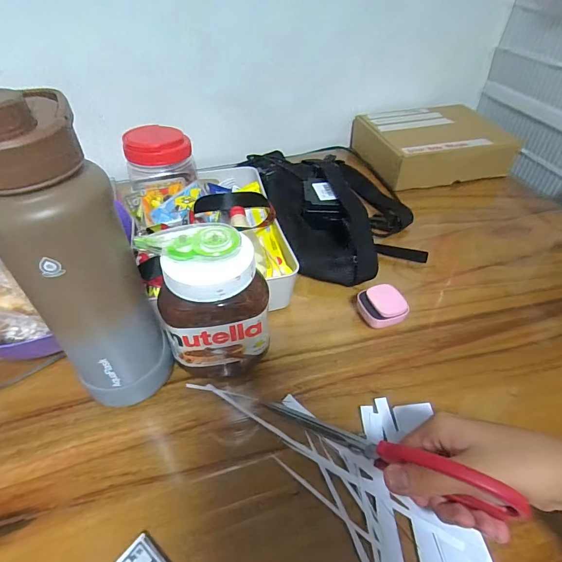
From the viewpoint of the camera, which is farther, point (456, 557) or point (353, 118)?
point (353, 118)

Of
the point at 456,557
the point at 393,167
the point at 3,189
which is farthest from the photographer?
the point at 393,167

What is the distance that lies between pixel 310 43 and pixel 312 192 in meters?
0.318

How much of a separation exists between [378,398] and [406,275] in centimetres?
22.1

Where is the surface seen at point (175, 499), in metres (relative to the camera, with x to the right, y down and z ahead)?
(-0.096, 0.197, 0.338)

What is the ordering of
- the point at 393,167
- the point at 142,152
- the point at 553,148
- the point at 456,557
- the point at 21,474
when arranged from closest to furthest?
the point at 456,557, the point at 21,474, the point at 142,152, the point at 393,167, the point at 553,148

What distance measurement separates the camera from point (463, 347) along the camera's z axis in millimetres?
454

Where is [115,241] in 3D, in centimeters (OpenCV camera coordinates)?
(-13.1, -3.1, 29.5)

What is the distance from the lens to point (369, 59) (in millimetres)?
762

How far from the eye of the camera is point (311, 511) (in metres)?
0.332

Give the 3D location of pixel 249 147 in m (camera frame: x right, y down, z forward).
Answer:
(-0.061, -0.260, 0.725)

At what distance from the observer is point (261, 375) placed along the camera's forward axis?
0.432m

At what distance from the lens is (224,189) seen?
611mm

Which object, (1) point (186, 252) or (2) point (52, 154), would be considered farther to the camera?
(1) point (186, 252)

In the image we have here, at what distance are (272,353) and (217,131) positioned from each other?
0.462 meters

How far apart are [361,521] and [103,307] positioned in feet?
0.952

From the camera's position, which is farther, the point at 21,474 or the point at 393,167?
the point at 393,167

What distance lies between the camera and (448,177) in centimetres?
77.3

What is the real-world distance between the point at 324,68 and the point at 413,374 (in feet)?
2.005

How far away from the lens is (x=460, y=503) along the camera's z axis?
296 mm

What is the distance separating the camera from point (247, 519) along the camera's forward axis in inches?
12.83

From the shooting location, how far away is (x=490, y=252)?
0.590m

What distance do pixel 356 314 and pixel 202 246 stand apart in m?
0.260
